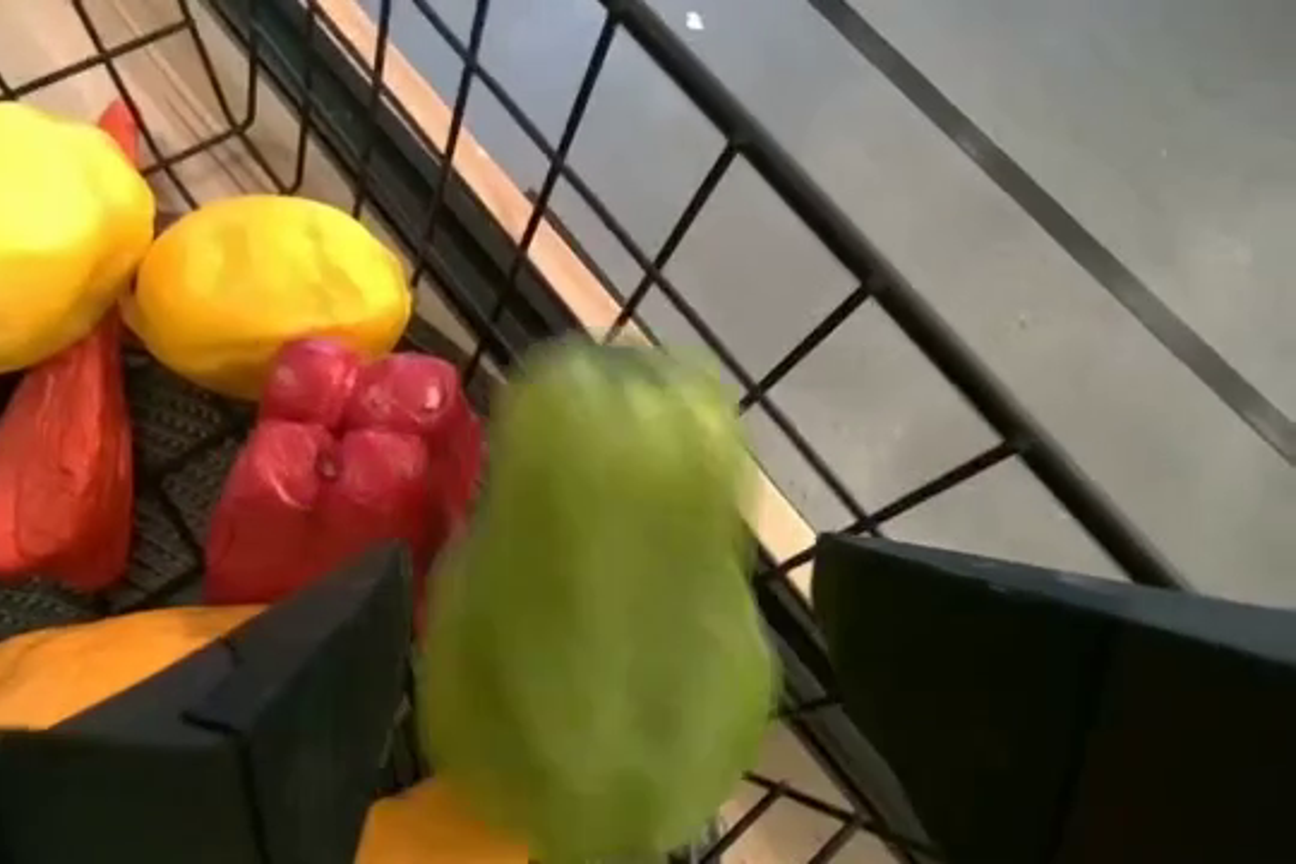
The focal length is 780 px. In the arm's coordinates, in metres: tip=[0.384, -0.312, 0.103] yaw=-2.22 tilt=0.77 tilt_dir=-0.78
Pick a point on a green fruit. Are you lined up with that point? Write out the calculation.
Green fruit: at (601, 670)
Where the gripper would land if lowered straight down: (618, 565)
Error right in the picture ≈ -0.004 m
Error up in the picture ≈ -0.015 m
Picture right, in the arm's axes = (cos(yaw), sin(yaw)) = (cos(-2.22), sin(-2.22)) = (-0.605, -0.797)
Picture up, in the arm's axes = (-sin(yaw), cos(yaw)) = (0.797, -0.605)
Move = error right * picture right + error up * picture up = -0.004 * (-0.605, -0.797) + (-0.015) * (0.797, -0.605) = (-0.010, 0.012) m
New position = tip + move = (0.384, -0.312) + (-0.010, 0.012) = (0.374, -0.300) m
Length of the move = sqrt((-0.010)^2 + 0.012^2) = 0.016 m
Lined up (within 0.02 m)? 0.016 < 0.02, so yes
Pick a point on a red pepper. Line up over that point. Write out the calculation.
Red pepper: at (51, 529)
Where the gripper would land if lowered straight down: (618, 565)
Error right in the picture ≈ -0.111 m
Error up in the picture ≈ 0.021 m
Picture right, in the arm's axes = (cos(yaw), sin(yaw)) = (cos(-2.22), sin(-2.22)) = (-0.605, -0.797)
Picture up, in the arm's axes = (-sin(yaw), cos(yaw)) = (0.797, -0.605)
Move = error right * picture right + error up * picture up = -0.111 * (-0.605, -0.797) + 0.021 * (0.797, -0.605) = (0.084, 0.076) m
New position = tip + move = (0.384, -0.312) + (0.084, 0.076) = (0.468, -0.236) m
Length of the move = sqrt(0.084^2 + 0.076^2) = 0.113 m
Lined up before the move (within 0.02 m)? 0.113 >= 0.02, so no
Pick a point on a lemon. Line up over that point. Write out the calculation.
Lemon: at (270, 272)
Where the gripper would land if lowered straight down: (618, 565)
Error right in the picture ≈ -0.068 m
Error up in the picture ≈ 0.079 m
Picture right, in the arm's axes = (cos(yaw), sin(yaw)) = (cos(-2.22), sin(-2.22)) = (-0.605, -0.797)
Picture up, in the arm's axes = (-sin(yaw), cos(yaw)) = (0.797, -0.605)
Move = error right * picture right + error up * picture up = -0.068 * (-0.605, -0.797) + 0.079 * (0.797, -0.605) = (0.104, 0.006) m
New position = tip + move = (0.384, -0.312) + (0.104, 0.006) = (0.488, -0.306) m
Length of the move = sqrt(0.104^2 + 0.006^2) = 0.104 m
Lined up before the move (within 0.02 m)? 0.104 >= 0.02, so no
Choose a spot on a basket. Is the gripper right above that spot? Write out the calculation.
Basket: at (313, 116)
Where the gripper would land if lowered straight down: (618, 565)
Error right in the picture ≈ -0.074 m
Error up in the picture ≈ 0.161 m
Picture right, in the arm's axes = (cos(yaw), sin(yaw)) = (cos(-2.22), sin(-2.22)) = (-0.605, -0.797)
Picture up, in the arm's axes = (-sin(yaw), cos(yaw)) = (0.797, -0.605)
Move = error right * picture right + error up * picture up = -0.074 * (-0.605, -0.797) + 0.161 * (0.797, -0.605) = (0.173, -0.038) m
New position = tip + move = (0.384, -0.312) + (0.173, -0.038) = (0.557, -0.350) m
Length of the move = sqrt(0.173^2 + (-0.038)^2) = 0.177 m
Lined up (within 0.02 m)? 0.177 >= 0.02, so no
